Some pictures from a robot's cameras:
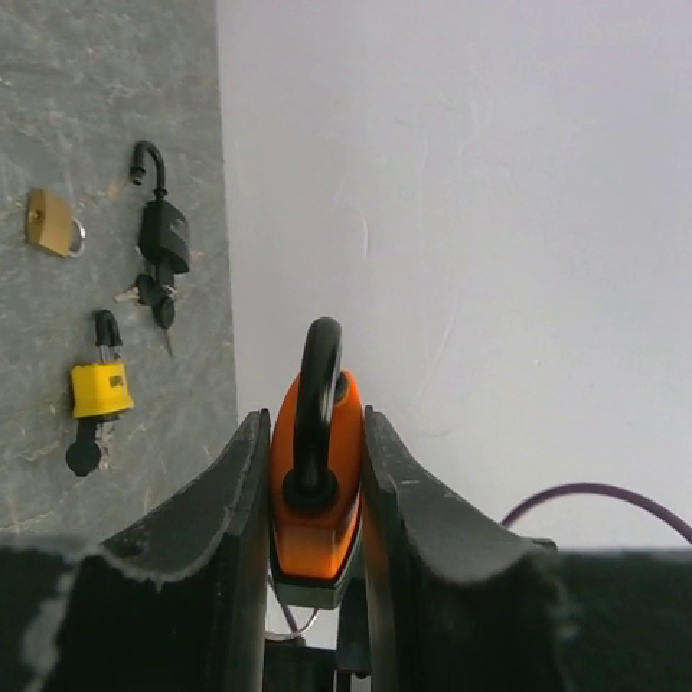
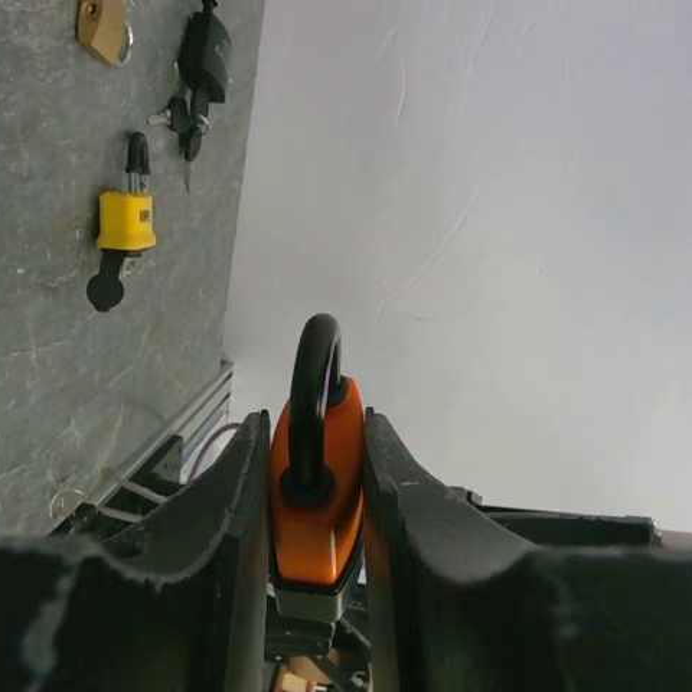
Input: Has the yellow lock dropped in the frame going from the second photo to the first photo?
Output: yes
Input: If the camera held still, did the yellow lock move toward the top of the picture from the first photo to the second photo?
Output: yes
